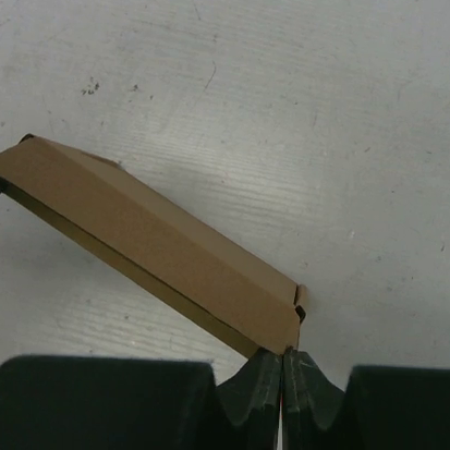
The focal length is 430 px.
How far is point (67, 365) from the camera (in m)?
0.039
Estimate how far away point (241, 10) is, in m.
0.259
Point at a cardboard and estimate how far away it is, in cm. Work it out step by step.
Location: (216, 283)
Edge pixels: (10, 148), (298, 337)
Size in pixels = √((298 - 10)² + (337 - 148)²) = 344 px
True size ≈ 13.1 cm
Depth = focal length × true size / size in pixels = 430 × 13.1 / 344 = 16.4 cm
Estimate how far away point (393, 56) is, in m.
0.257
